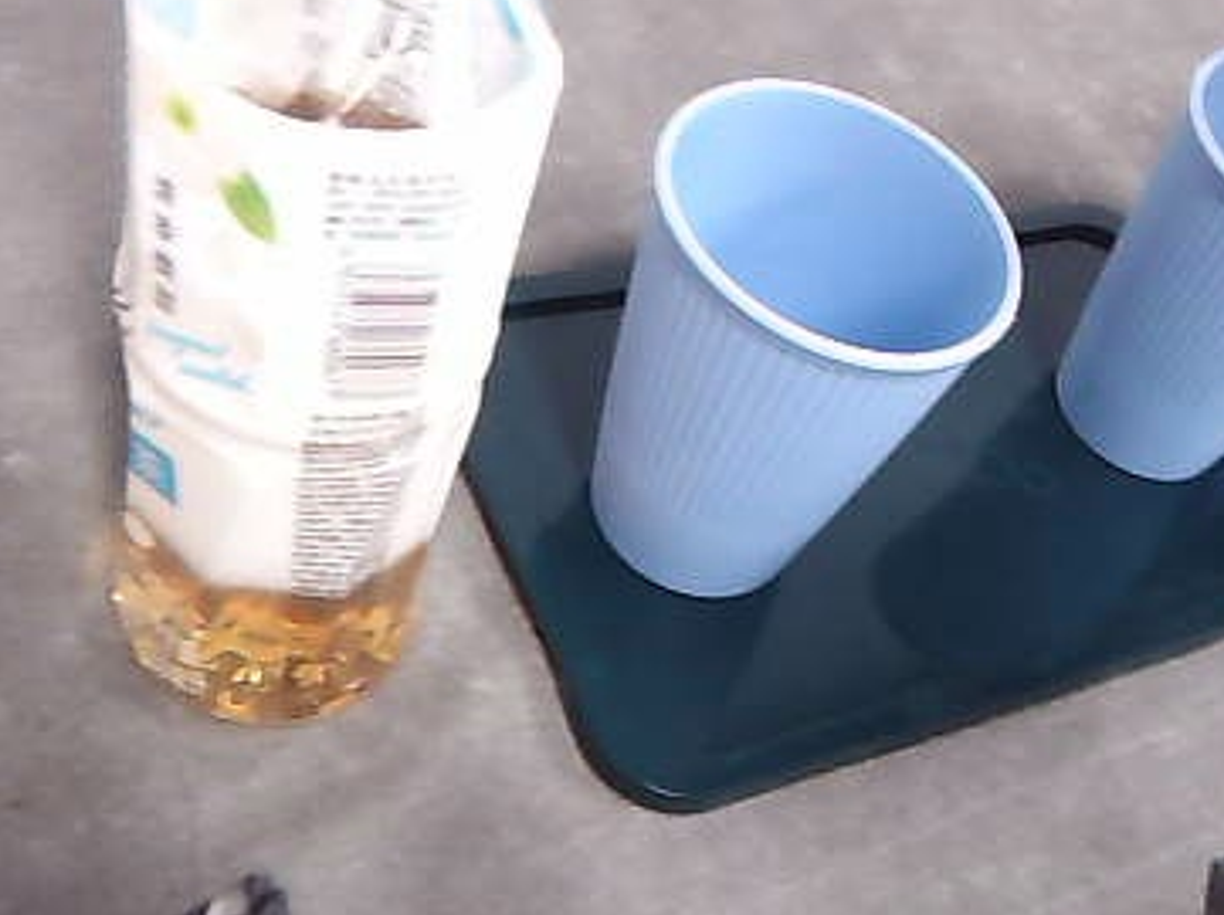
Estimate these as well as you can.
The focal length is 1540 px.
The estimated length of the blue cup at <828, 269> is one hundred seventeen millimetres.
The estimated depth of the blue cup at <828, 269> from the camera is three hundred seventy-three millimetres.
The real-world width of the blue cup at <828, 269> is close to seventy-two millimetres.
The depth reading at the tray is four hundred twenty-three millimetres.
